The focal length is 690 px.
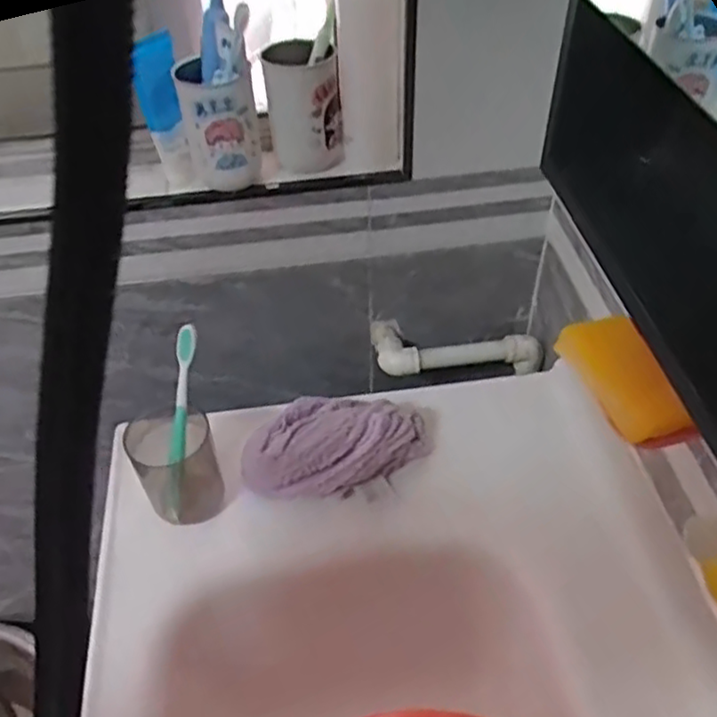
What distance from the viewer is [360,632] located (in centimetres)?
66.5

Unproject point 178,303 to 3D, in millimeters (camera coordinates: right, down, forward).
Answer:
(-233, -71, 900)

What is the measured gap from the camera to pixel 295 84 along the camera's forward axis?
2.509 feet

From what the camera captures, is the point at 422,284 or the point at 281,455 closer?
the point at 281,455

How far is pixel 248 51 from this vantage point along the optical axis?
70.4cm

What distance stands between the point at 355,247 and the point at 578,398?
337 mm

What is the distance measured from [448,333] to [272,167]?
332 mm

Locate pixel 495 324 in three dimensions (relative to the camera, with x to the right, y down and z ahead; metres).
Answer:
(0.193, -0.048, 0.983)

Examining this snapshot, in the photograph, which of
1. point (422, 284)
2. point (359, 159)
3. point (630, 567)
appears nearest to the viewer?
point (630, 567)

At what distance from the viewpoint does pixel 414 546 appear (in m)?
0.667

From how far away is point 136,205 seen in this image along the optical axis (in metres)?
0.825

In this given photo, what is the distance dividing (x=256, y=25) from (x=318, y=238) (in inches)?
10.09

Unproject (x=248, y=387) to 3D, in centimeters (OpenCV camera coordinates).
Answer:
(-16.1, 4.2, 102.1)

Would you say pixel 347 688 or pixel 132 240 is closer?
pixel 347 688

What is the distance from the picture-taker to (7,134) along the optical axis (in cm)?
90.9

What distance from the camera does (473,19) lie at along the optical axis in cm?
68.0

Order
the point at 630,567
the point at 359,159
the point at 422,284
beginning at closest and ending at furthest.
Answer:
the point at 630,567 < the point at 359,159 < the point at 422,284

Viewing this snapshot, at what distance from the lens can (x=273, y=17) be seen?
0.730m

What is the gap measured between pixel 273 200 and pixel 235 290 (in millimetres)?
142

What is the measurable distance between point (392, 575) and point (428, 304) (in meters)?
0.400

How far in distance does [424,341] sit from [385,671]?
46.2cm

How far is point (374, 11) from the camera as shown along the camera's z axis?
68.4cm
